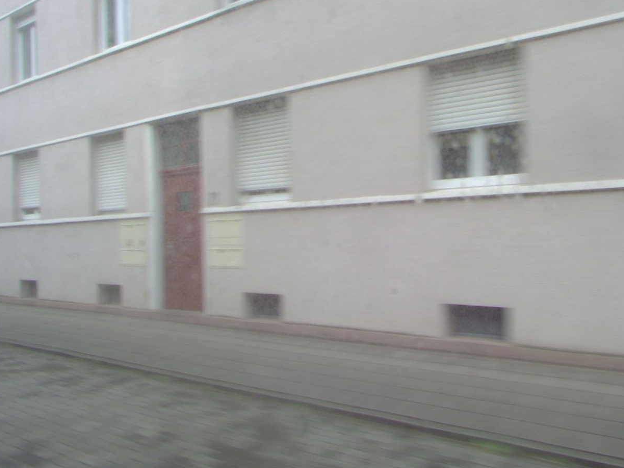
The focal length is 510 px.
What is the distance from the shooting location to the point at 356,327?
6.67m

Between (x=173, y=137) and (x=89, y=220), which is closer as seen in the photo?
(x=173, y=137)

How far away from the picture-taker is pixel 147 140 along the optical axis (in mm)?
9544

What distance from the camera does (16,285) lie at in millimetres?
12708

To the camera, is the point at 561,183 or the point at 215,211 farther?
the point at 215,211

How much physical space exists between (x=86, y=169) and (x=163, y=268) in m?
2.84

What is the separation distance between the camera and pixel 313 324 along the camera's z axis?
23.4 feet

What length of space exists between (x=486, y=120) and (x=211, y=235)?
4.72 metres

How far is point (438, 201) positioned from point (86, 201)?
25.3 feet

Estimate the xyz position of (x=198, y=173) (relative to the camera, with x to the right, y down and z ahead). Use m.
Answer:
(-1.89, -0.97, 9.00)

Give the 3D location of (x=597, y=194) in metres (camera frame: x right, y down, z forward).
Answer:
(2.88, -0.39, 4.85)

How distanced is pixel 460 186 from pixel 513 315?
63.2 inches

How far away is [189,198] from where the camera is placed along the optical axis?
10122 mm

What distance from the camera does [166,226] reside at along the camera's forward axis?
9.56m

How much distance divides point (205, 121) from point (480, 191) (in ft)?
15.9

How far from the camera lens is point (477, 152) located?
5857 mm

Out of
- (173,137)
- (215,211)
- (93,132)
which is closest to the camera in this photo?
(215,211)

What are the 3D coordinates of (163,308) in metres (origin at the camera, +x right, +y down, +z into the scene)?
(-2.62, 1.29, 9.51)

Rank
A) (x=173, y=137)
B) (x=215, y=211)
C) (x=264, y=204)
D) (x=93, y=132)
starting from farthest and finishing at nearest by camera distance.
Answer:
(x=93, y=132) → (x=173, y=137) → (x=215, y=211) → (x=264, y=204)

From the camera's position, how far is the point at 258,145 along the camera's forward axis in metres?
8.05

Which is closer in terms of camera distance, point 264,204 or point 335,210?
point 335,210

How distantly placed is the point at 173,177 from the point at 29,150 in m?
5.11

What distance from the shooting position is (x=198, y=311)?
8.98 m
